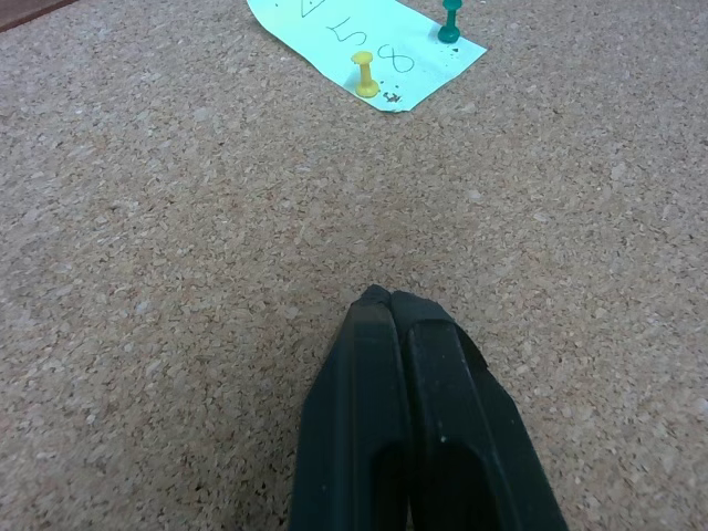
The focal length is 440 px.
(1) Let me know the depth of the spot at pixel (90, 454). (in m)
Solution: 0.088 m.
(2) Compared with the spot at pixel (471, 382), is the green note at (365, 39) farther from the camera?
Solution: Yes.
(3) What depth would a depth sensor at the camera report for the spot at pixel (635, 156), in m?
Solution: 0.133 m.
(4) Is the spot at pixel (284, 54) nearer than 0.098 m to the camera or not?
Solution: No.
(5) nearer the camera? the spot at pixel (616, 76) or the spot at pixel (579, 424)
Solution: The spot at pixel (579, 424).
